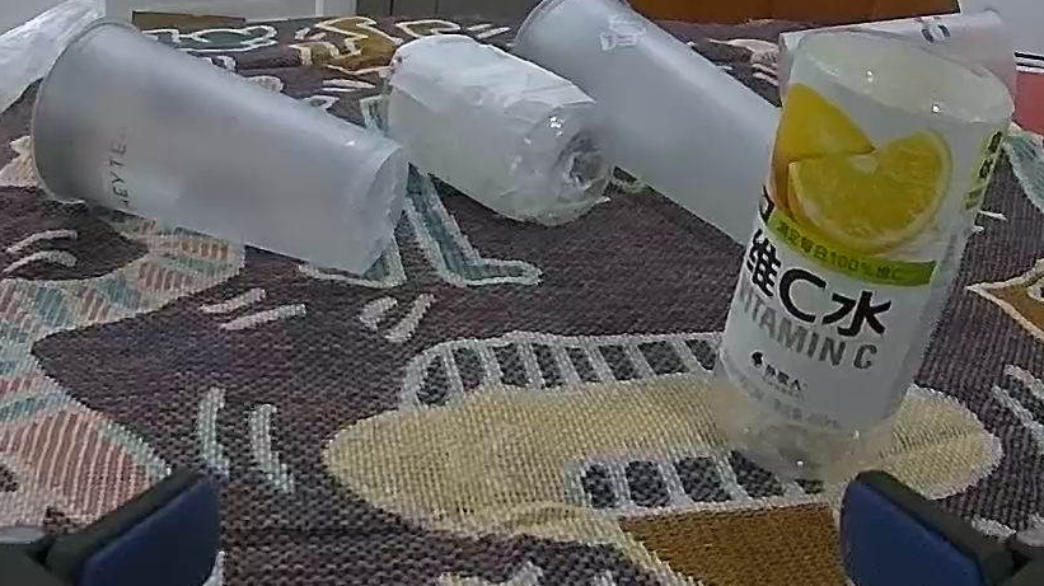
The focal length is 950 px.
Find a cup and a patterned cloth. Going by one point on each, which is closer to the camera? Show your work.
Cup: pixel (145, 131), depth ~ 35.9 cm
Patterned cloth: pixel (491, 509), depth ~ 25.9 cm
Depths: 25.9 < 35.9
Answer: patterned cloth
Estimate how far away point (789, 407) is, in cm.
26.6
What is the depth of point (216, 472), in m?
0.256
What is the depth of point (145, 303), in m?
0.335
